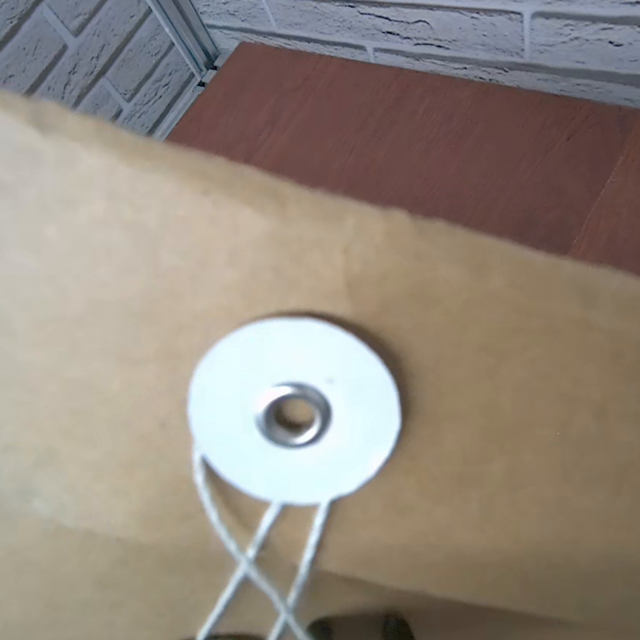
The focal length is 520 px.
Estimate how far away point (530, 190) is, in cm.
43.2
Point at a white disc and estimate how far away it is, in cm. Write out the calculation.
Position in the image: (272, 355)
Edges: (188, 410), (400, 410)
Size in the image = 400 - 188 = 212 px
Real size ≈ 2.5 cm
Distance = focal length × real size / size in the image = 520 × 2.5 / 212 = 6.1 cm
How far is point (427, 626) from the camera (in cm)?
9.1
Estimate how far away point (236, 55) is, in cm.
65.7
